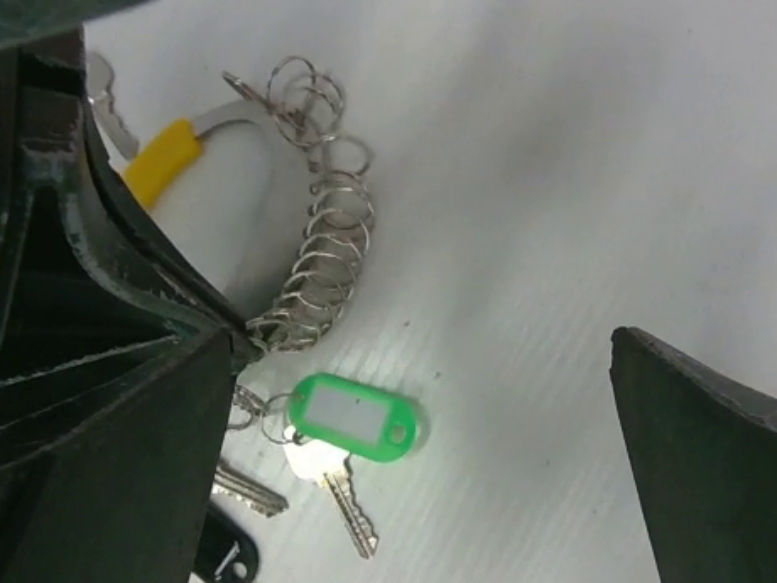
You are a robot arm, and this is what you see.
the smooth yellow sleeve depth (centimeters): 25.4
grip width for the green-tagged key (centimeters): 2.3
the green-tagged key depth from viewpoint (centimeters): 22.7
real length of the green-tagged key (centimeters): 4.7
